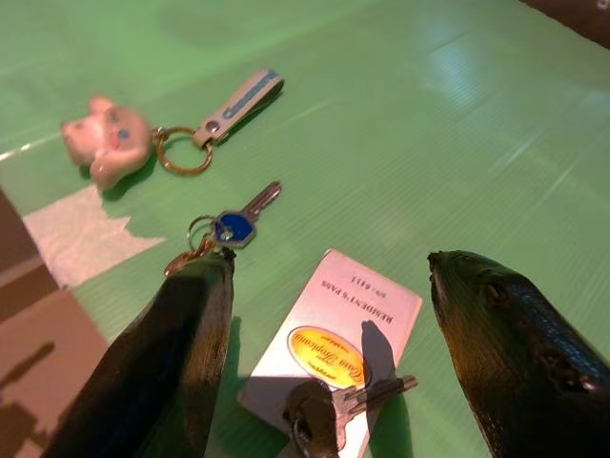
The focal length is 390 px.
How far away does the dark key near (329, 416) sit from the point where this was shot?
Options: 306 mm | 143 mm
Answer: 143 mm
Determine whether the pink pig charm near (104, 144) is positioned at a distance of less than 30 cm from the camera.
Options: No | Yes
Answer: Yes
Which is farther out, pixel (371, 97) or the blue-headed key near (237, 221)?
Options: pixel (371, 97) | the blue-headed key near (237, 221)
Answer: pixel (371, 97)
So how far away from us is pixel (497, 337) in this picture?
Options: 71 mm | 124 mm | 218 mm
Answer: 71 mm
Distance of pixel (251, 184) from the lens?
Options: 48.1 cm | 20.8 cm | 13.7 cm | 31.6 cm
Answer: 20.8 cm
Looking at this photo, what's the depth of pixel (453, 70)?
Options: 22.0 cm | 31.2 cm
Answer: 31.2 cm
